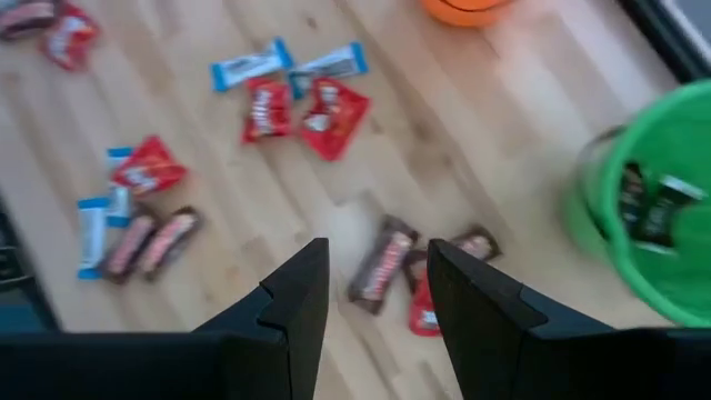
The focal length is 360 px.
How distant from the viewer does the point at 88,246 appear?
1.388 ft

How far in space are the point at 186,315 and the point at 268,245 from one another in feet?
0.420

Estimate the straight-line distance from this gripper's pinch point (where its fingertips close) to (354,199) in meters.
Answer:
0.287

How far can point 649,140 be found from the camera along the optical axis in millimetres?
311

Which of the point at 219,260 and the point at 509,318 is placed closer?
the point at 509,318

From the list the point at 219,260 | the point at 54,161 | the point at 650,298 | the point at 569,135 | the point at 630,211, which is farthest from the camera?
the point at 54,161

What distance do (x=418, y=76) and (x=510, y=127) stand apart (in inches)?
4.40

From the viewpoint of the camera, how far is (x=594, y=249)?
1.027 feet

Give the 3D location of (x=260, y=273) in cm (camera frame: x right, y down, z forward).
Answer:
(-10.5, 8.5, 40.5)

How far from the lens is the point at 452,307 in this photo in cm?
9.0

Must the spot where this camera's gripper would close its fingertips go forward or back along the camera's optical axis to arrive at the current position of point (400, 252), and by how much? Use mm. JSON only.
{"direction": "forward", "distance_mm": 255}

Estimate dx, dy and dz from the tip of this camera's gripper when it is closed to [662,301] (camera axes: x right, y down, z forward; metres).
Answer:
(0.187, 0.048, 0.120)

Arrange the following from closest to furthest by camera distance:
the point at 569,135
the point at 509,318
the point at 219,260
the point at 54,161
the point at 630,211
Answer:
1. the point at 509,318
2. the point at 630,211
3. the point at 569,135
4. the point at 219,260
5. the point at 54,161

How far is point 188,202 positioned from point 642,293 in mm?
429

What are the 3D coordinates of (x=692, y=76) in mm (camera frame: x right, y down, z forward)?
(325, -117, 344)

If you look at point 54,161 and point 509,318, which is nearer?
point 509,318

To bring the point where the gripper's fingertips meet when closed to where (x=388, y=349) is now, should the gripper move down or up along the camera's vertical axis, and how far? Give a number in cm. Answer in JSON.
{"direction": "down", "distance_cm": 14.2}

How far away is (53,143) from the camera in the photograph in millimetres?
449

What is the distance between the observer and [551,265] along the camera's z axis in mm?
365

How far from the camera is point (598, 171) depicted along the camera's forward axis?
0.820 ft

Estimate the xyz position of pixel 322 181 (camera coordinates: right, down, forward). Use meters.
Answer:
(-0.035, -0.018, 0.401)

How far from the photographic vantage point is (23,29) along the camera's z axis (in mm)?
454

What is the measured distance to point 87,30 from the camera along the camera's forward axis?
434mm

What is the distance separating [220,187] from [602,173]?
366mm

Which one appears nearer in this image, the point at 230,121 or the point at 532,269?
the point at 532,269

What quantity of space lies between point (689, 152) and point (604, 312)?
0.165 metres

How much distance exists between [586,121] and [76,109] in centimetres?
59.3
